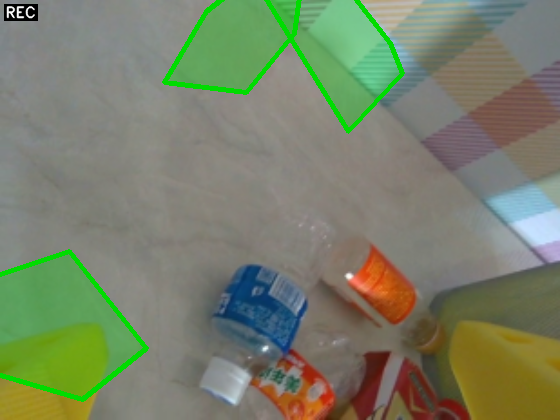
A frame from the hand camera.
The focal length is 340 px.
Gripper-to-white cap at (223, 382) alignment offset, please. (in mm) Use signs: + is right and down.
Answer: [-34, 127]
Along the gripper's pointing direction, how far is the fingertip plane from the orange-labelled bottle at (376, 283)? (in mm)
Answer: 183
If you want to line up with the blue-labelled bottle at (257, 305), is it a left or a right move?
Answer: left
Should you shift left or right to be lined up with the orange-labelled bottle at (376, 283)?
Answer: right
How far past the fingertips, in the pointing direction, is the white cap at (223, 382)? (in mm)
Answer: 84
